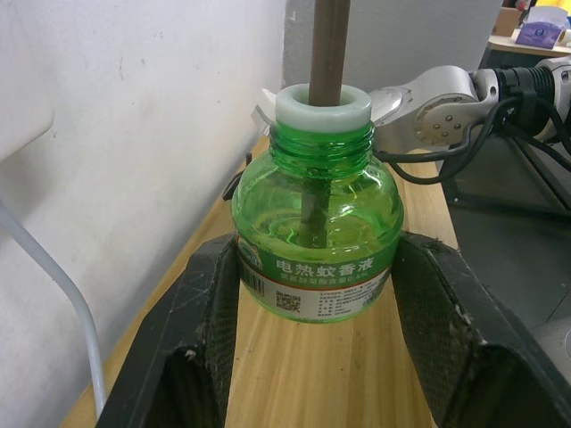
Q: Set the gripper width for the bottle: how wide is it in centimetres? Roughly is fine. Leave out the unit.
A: 4
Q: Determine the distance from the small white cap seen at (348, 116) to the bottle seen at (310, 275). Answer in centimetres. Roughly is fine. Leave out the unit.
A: 3
